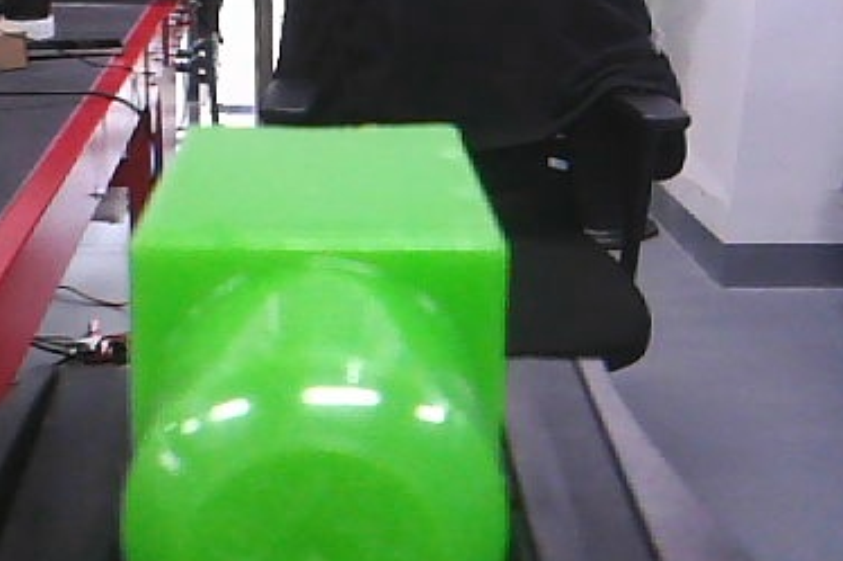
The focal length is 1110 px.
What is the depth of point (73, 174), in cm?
118.2
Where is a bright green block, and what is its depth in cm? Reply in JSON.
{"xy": [314, 519], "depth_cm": 7.5}
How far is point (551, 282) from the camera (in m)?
1.661
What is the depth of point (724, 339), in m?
2.337
